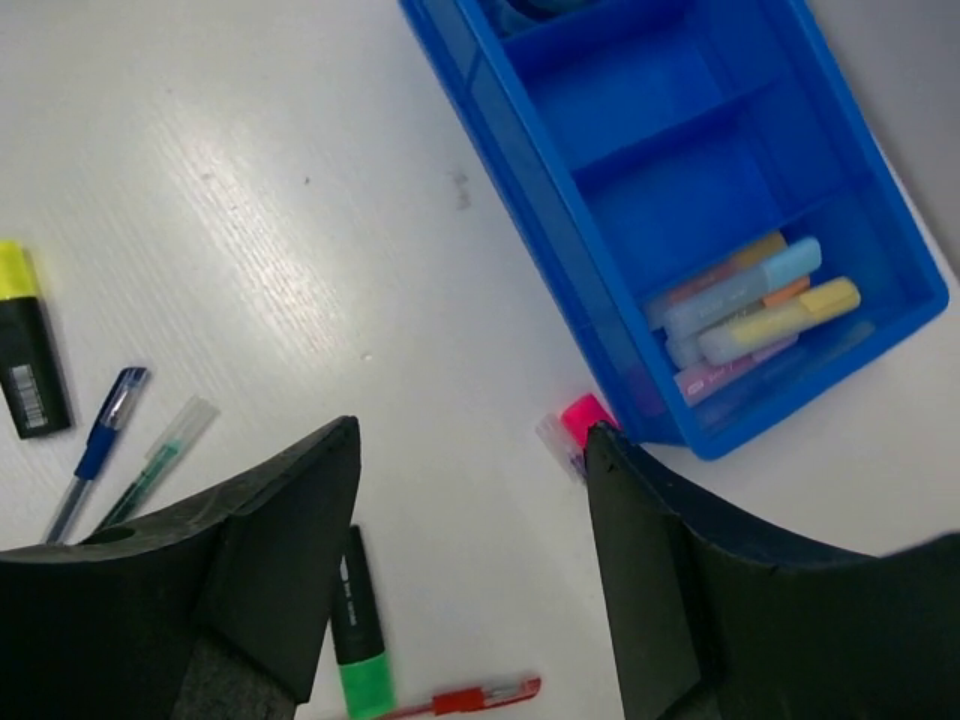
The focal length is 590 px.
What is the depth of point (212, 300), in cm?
33.9
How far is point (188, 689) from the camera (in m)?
0.071
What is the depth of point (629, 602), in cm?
10.0
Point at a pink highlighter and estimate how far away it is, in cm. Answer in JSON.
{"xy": [705, 378], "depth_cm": 37.7}
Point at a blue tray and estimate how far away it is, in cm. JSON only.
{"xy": [597, 138], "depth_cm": 39.6}
